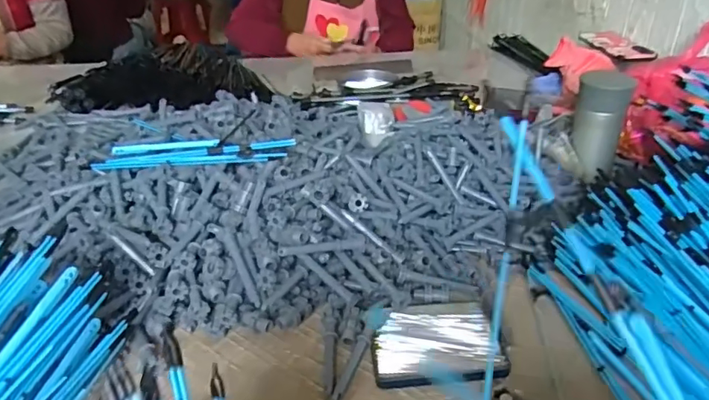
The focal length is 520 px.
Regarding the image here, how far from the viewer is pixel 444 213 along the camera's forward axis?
2.163 feet

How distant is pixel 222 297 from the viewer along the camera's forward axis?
56.1 cm

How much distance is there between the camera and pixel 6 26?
4.794 feet

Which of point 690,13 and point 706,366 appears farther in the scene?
point 690,13

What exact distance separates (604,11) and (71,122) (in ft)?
3.622

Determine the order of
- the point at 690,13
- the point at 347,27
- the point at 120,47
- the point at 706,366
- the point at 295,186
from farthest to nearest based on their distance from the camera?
the point at 120,47 > the point at 347,27 > the point at 690,13 > the point at 295,186 > the point at 706,366

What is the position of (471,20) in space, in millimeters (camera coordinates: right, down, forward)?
(416, -637, 1829)

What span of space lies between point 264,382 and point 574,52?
853mm

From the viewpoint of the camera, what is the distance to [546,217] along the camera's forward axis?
671mm

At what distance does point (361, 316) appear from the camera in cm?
54.7

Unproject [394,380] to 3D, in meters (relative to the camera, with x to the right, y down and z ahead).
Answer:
(0.038, 0.167, 0.491)

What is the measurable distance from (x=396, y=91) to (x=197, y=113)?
39.4 centimetres

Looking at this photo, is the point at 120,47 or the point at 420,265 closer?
the point at 420,265

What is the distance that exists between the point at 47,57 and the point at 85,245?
1255 millimetres

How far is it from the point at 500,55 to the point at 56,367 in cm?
125.4

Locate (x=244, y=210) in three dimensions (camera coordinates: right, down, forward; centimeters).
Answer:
(-12.7, 1.2, 60.9)

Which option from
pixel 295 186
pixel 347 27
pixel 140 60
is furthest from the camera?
pixel 347 27

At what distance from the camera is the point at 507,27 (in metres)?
1.584

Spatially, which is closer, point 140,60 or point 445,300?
point 445,300

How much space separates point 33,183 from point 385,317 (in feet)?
1.942

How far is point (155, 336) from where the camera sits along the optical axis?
53.6cm

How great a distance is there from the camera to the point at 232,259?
57.6cm

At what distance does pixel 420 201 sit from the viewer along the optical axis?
2.233 feet
